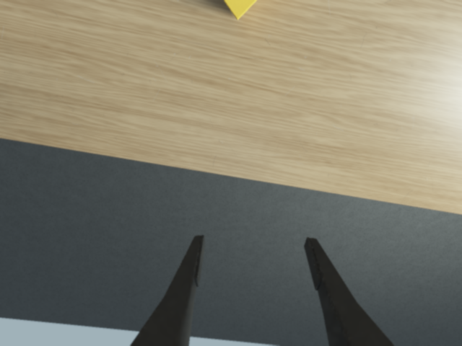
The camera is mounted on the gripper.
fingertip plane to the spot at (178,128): 10.8 cm.
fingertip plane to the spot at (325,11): 10.7 cm.
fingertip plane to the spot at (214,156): 10.9 cm.
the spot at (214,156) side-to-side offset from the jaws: 3.5 cm left.
